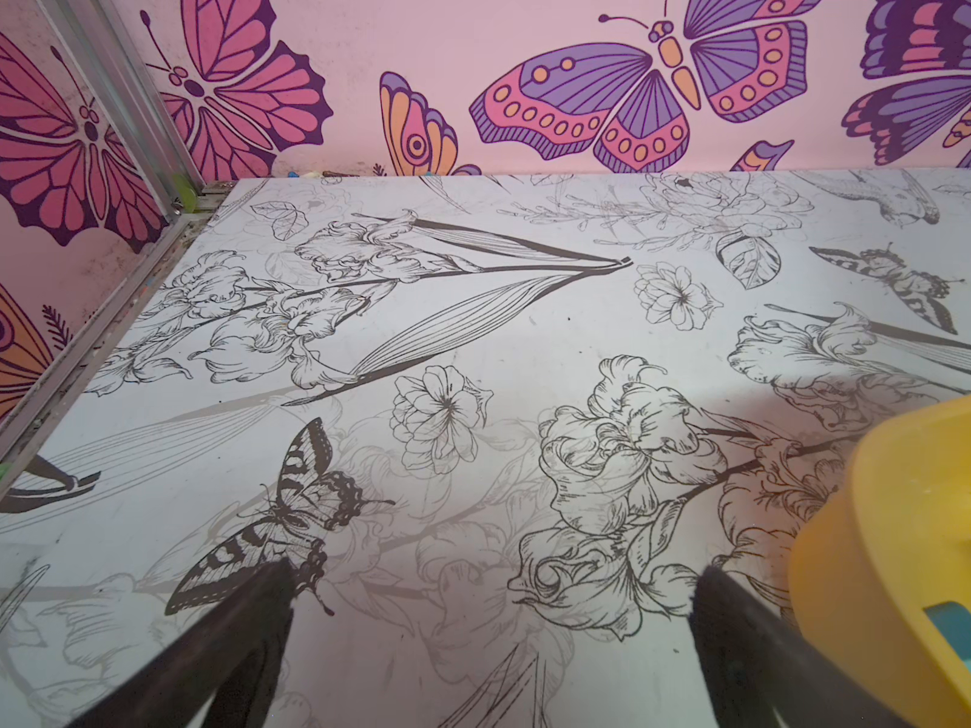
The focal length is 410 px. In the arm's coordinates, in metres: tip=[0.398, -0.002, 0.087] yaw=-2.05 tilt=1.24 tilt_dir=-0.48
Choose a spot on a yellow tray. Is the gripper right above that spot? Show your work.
Yellow tray: pixel (959, 517)
Spot straight below the gripper: (503, 662)
Gap right in the picture ≈ 0.203 m
Gap up in the picture ≈ 0.047 m
Picture right, in the arm's axes = (cos(yaw), sin(yaw)) = (cos(-2.05), sin(-2.05)) = (-0.461, -0.887)
Picture up, in the arm's axes = (-sin(yaw), cos(yaw)) = (0.887, -0.461)
Move = gap right · picture right + gap up · picture up = 0.203 · (-0.461, -0.887) + 0.047 · (0.887, -0.461) = (-0.052, -0.202) m
New position = tip + move = (0.398, -0.002) + (-0.052, -0.202) = (0.346, -0.204) m
Distance to move = √((-0.052)² + (-0.202)²) = 0.209 m
Lined up (within 0.02 m)? 0.209 ≥ 0.02, so no
